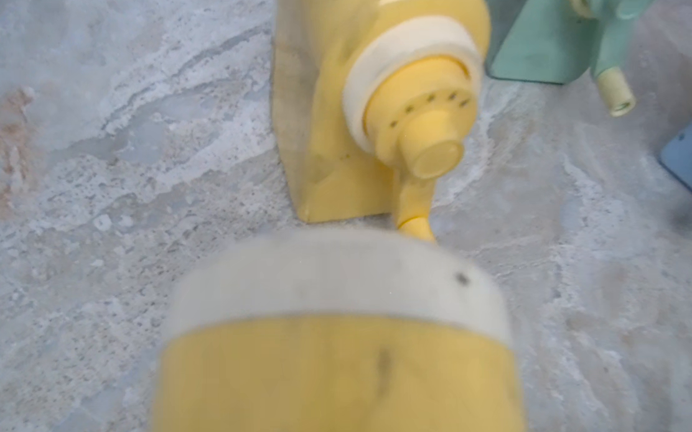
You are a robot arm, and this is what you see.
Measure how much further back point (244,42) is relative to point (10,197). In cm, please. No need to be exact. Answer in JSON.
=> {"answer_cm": 6}
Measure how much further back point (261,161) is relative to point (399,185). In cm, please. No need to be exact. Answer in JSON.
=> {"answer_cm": 5}
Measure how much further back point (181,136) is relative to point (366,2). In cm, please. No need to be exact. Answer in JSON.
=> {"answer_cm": 7}
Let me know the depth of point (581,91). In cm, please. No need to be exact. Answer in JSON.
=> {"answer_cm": 24}
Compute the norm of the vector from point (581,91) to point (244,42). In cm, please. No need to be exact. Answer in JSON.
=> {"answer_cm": 18}
